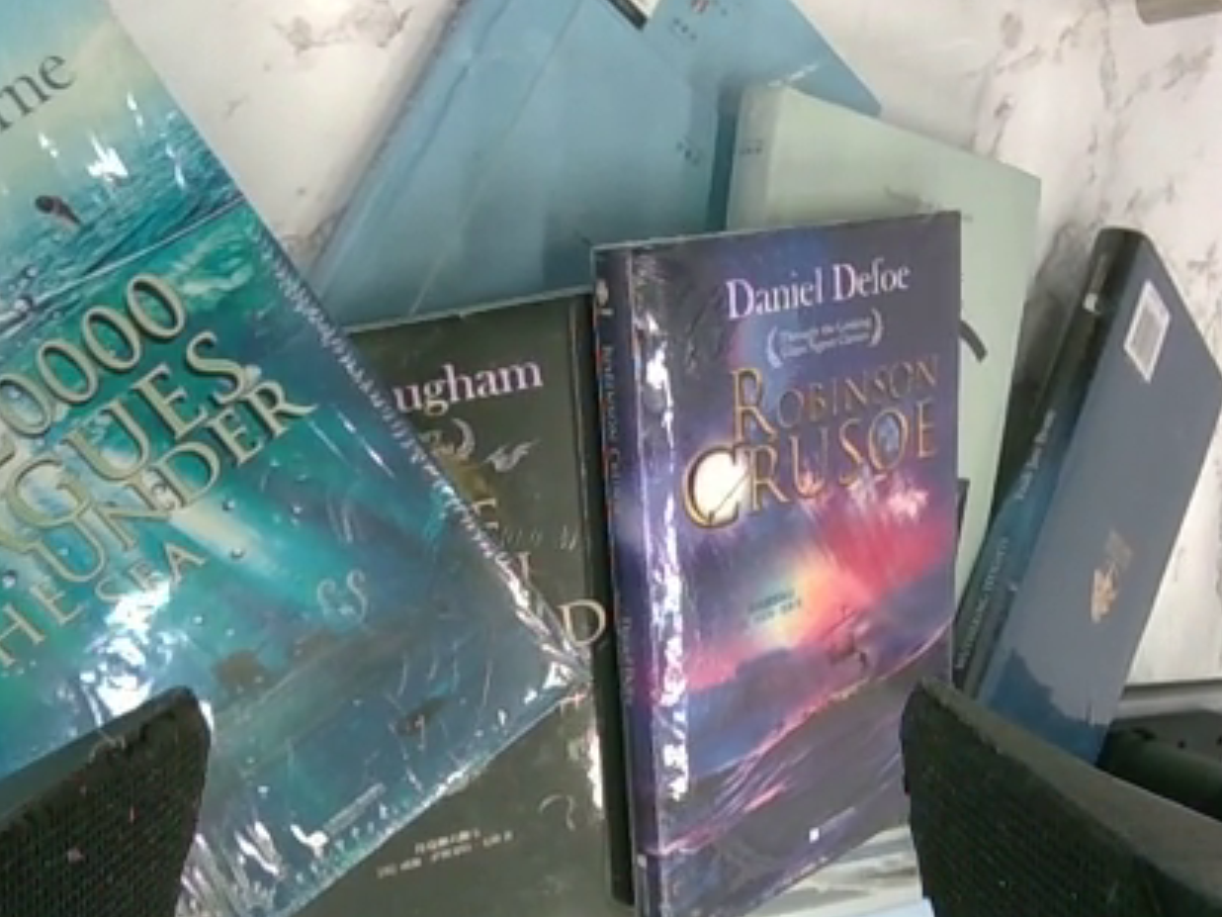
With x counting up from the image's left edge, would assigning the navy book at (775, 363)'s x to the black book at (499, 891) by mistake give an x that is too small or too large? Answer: too large
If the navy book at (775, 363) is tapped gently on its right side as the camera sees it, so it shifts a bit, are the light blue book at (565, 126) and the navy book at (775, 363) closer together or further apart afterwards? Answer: closer together
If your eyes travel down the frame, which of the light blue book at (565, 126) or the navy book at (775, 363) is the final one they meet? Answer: the navy book
